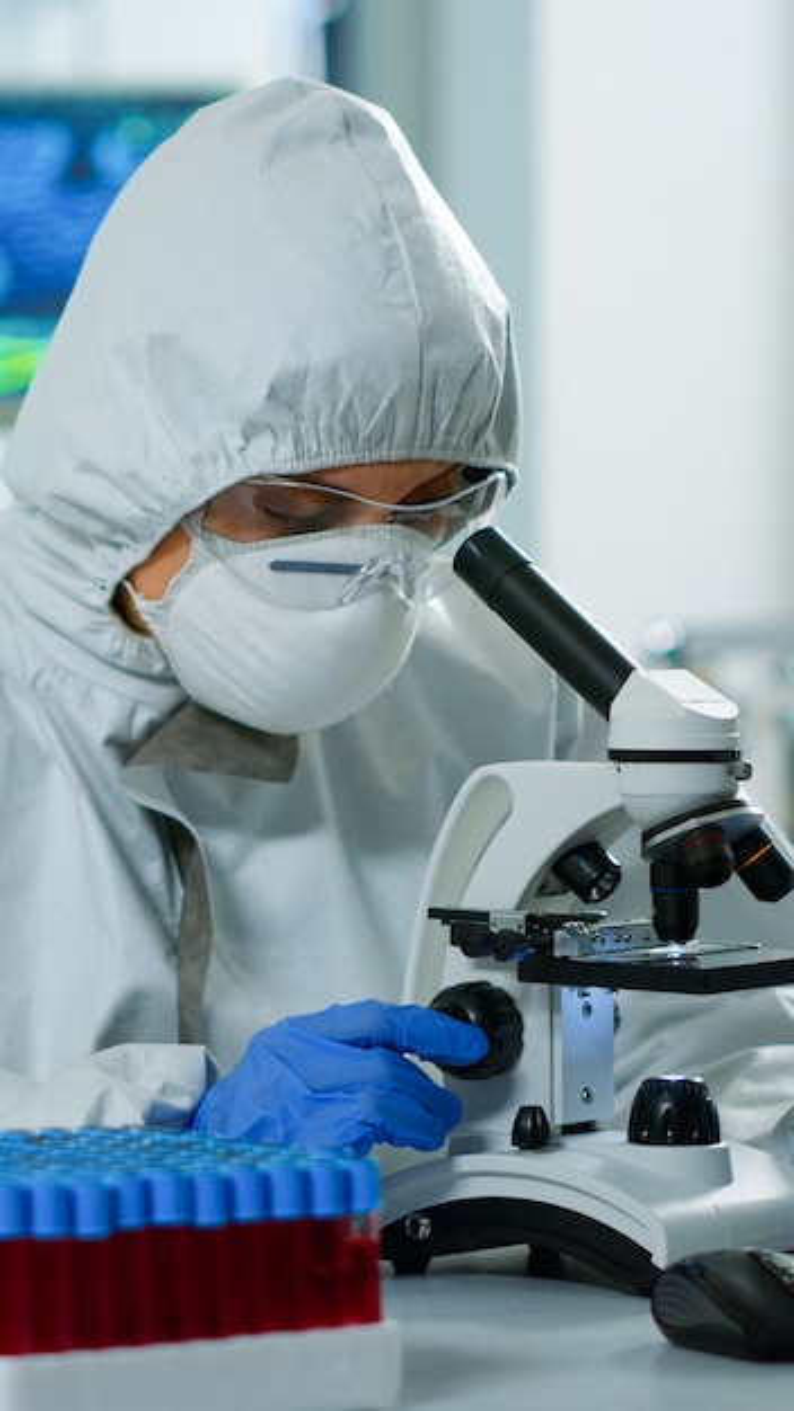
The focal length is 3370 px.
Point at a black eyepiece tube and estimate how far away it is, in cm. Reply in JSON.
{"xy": [544, 616], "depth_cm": 149.8}
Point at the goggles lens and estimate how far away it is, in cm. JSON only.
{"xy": [341, 537], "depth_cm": 165.5}
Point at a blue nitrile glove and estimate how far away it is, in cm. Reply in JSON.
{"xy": [343, 1080], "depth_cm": 145.2}
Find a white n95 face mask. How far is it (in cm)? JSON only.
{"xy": [292, 623], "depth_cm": 166.1}
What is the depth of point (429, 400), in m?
1.668
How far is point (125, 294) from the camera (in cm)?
168.5
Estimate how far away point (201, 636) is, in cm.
168.2
